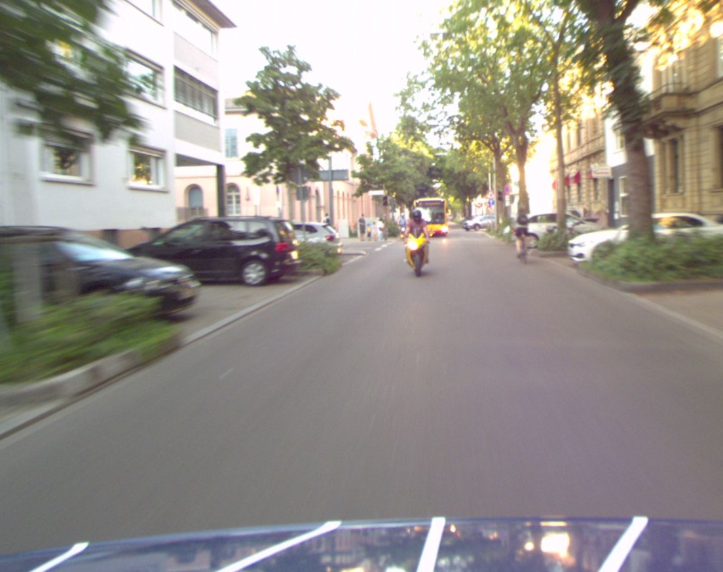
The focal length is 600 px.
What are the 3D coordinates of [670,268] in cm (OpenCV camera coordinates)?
(593, -33, 1066)

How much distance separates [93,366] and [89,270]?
2912mm

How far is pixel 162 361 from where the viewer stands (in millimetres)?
7501

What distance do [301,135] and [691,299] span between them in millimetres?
12228

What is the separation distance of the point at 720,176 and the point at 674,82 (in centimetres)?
638

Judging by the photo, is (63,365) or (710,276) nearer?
(63,365)

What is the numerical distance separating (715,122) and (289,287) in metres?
15.9

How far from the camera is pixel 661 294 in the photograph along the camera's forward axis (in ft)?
32.5

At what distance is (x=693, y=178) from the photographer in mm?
21062

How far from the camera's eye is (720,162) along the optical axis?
19.5 metres

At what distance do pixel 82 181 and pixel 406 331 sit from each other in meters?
13.2

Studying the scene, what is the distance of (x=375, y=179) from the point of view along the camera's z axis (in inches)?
1812

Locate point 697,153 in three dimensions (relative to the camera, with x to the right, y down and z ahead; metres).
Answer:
(12.82, -4.97, 20.72)

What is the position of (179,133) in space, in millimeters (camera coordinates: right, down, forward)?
(-6828, -5982, 23660)

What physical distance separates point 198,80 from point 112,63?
19902 millimetres

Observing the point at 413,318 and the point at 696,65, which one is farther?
the point at 696,65

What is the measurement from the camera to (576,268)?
602 inches

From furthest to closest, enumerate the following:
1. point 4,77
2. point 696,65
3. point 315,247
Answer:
1. point 696,65
2. point 315,247
3. point 4,77

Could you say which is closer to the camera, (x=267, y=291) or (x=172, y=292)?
(x=172, y=292)

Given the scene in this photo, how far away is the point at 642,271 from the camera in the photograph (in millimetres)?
10389

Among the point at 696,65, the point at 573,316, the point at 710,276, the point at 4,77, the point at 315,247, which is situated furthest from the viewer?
the point at 696,65

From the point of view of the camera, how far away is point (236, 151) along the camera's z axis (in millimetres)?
39540

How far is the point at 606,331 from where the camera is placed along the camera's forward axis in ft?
25.1
